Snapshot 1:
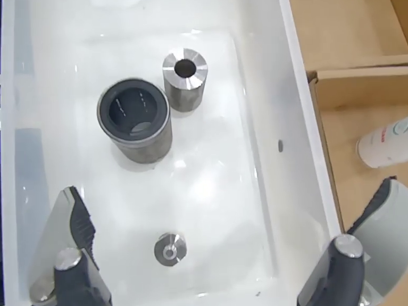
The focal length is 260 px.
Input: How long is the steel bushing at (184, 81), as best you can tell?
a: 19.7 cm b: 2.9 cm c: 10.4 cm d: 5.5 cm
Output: d: 5.5 cm
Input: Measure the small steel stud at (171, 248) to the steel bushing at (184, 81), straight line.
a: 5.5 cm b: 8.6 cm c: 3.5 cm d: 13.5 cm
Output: d: 13.5 cm
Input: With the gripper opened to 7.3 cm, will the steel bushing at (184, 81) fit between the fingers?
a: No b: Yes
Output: b: Yes
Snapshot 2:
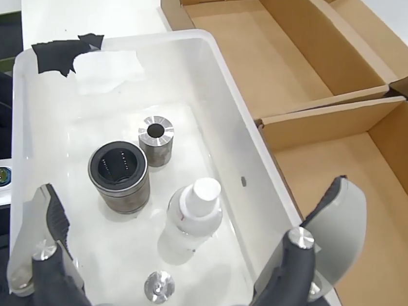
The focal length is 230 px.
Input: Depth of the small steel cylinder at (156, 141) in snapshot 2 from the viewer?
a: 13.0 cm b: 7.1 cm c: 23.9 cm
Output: c: 23.9 cm
